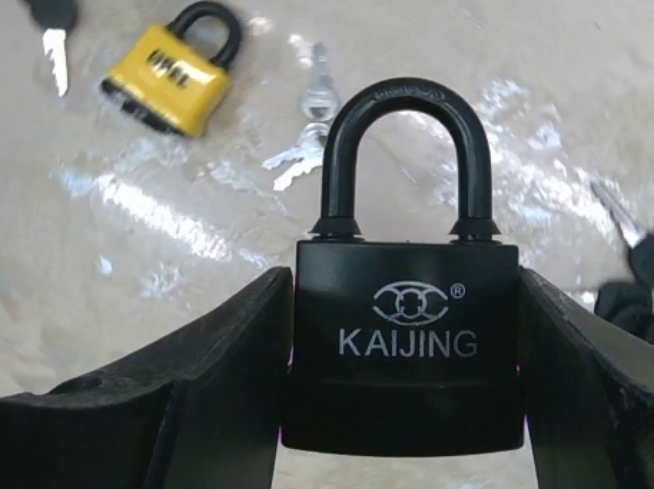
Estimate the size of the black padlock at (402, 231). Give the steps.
Real size ≈ 8.6 cm
Endpoints: (402, 79), (402, 455)
Size in the image = 455 - 79 = 376 px
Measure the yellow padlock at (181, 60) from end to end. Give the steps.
Real size ≈ 6.9 cm
Endpoints: (143, 122), (217, 3)
Size in the image = sqrt((217 - 143)^2 + (122 - 3)^2) = 140 px
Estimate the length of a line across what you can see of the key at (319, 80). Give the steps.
Real size ≈ 4.0 cm
Endpoints: (319, 43), (319, 120)
Size in the image = 120 - 43 = 77 px
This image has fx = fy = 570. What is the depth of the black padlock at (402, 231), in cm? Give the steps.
Distance = focal length * real size / size in the image = 570 * 8.6 / 376 = 13.0 cm
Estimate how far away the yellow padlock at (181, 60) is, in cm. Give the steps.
Distance = focal length * real size / size in the image = 570 * 6.9 / 140 = 28.1 cm
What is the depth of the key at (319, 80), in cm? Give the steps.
Distance = focal length * real size / size in the image = 570 * 4.0 / 77 = 29.6 cm
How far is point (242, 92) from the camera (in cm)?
29.0
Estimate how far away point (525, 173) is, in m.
0.287
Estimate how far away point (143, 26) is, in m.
0.290
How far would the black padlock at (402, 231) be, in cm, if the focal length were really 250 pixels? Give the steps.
Distance = focal length * real size / size in the image = 250 * 8.6 / 376 = 5.7 cm
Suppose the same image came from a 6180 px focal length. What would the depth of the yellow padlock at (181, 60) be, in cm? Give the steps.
Distance = focal length * real size / size in the image = 6180 * 6.9 / 140 = 304.6 cm
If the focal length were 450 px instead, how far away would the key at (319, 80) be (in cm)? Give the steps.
Distance = focal length * real size / size in the image = 450 * 4.0 / 77 = 23.4 cm
